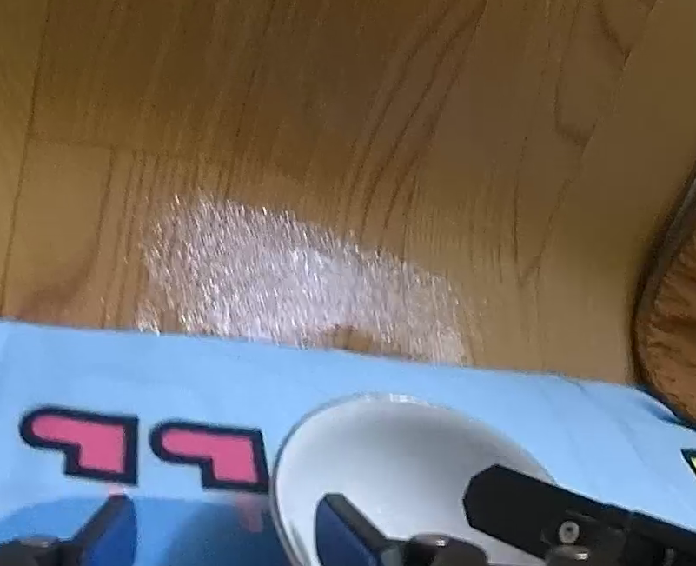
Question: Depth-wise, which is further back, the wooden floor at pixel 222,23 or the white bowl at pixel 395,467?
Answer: the wooden floor

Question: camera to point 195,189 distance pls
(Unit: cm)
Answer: 27.2 centimeters, roughly.

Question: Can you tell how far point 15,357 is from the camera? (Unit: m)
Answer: 0.201 meters or so.

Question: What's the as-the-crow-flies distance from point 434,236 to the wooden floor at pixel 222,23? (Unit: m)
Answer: approx 0.145 meters

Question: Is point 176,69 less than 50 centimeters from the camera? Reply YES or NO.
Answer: YES

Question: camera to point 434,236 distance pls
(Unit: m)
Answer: Maybe 0.322 meters.

